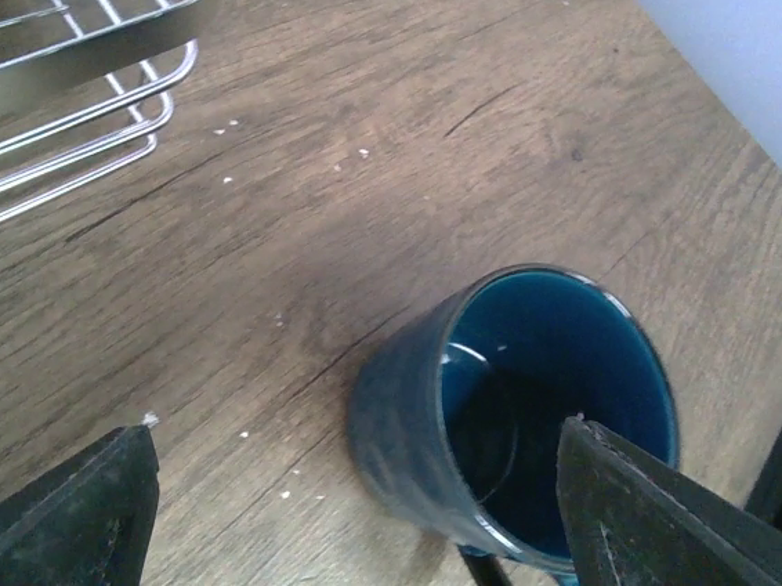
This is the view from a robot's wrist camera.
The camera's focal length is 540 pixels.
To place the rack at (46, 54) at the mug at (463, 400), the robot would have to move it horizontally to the right in the image.
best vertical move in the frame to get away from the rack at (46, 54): down
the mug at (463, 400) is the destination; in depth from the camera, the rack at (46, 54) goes farther
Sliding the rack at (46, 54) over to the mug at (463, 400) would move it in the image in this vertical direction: down.
